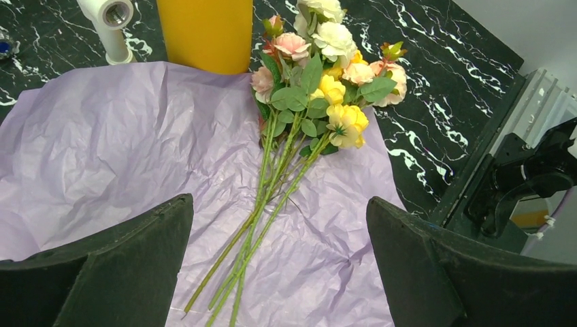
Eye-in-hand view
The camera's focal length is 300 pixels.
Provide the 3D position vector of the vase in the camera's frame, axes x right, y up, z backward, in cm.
[-8.4, 15.5, -32.2]
